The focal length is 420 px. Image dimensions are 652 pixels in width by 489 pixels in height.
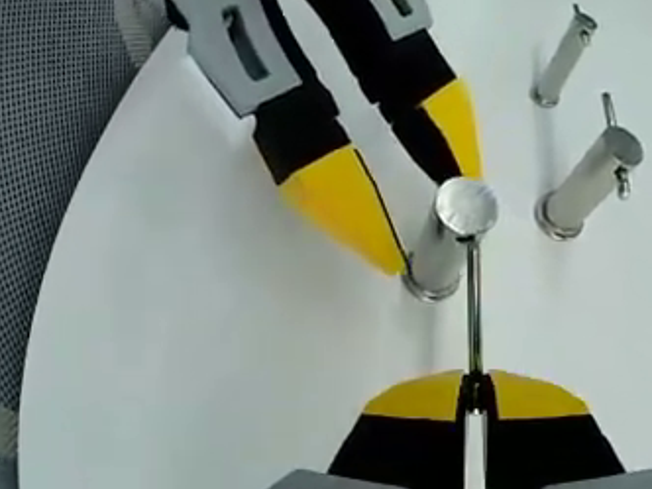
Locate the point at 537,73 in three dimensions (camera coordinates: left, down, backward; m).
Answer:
(-0.129, -0.108, -0.221)

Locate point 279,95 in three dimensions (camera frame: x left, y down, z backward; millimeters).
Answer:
(15, -42, -114)

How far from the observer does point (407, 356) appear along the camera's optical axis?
0.530 feet

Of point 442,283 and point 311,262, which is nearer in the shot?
point 442,283

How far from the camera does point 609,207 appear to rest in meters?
0.181

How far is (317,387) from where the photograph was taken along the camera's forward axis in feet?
0.521

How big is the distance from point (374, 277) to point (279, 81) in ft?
0.304

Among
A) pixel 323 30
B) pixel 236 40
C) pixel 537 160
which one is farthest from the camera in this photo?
pixel 323 30

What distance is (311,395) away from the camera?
15.8 cm

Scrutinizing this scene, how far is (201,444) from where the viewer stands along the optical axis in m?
0.151

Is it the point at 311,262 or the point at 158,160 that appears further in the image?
the point at 158,160

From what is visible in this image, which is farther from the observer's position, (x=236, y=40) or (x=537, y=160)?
(x=537, y=160)

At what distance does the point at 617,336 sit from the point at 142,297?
217 mm

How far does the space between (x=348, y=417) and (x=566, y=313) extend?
10.5cm

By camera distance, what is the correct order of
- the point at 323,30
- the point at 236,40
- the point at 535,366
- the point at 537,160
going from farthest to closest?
the point at 323,30 > the point at 537,160 > the point at 535,366 > the point at 236,40

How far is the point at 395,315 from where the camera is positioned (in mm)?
168

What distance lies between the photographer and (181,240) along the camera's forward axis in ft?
0.613

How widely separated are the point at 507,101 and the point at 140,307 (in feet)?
0.728

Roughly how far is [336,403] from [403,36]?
13.7 centimetres

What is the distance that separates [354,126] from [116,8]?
19.1 centimetres

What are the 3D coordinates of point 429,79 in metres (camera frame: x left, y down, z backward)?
(-0.033, -0.055, -0.129)

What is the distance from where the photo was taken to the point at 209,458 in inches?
5.87

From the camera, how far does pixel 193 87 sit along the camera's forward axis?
224 mm
